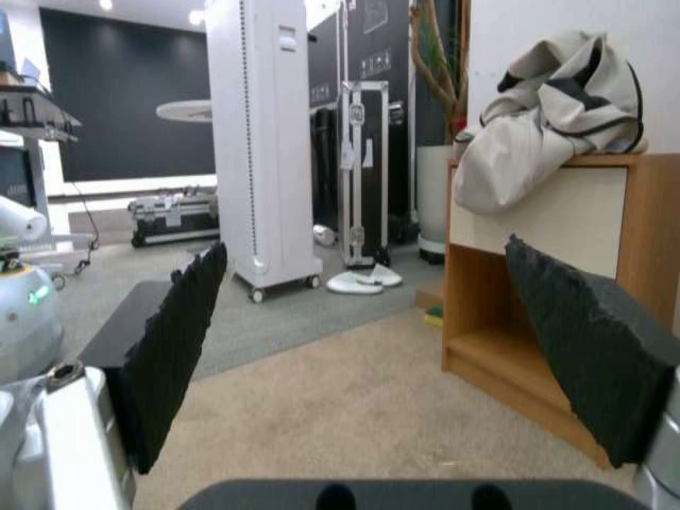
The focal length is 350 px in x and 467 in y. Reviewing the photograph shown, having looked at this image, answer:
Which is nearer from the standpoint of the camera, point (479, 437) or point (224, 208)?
point (479, 437)

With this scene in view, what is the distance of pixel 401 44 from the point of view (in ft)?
6.648

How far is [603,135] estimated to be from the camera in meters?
0.577

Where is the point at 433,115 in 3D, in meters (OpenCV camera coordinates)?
(0.542, -0.617, 2.031)

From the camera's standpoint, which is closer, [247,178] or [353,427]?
[353,427]

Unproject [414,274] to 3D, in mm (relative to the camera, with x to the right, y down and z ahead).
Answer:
(365, 72, 1714)

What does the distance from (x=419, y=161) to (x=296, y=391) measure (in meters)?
1.271

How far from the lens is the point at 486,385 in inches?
33.04

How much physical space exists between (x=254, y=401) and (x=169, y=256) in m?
1.595

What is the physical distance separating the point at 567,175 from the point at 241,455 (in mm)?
749

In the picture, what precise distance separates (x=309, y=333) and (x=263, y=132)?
634 millimetres

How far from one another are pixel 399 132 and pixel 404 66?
28.1 cm

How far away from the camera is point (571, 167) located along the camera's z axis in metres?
0.628

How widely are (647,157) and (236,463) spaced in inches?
32.98

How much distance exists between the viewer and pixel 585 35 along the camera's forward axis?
0.677m

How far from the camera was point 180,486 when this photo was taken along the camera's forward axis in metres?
0.625

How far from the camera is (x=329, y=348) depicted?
3.551ft

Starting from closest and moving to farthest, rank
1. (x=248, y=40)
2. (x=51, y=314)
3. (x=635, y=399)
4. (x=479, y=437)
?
(x=635, y=399), (x=479, y=437), (x=51, y=314), (x=248, y=40)

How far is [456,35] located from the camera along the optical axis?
7.022 feet

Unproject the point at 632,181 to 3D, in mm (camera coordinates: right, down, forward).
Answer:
(480, -91, 566)

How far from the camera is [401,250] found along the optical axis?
211.7 centimetres

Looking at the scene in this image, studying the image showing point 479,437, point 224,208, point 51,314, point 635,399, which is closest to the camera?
point 635,399

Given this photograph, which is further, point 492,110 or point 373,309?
point 373,309
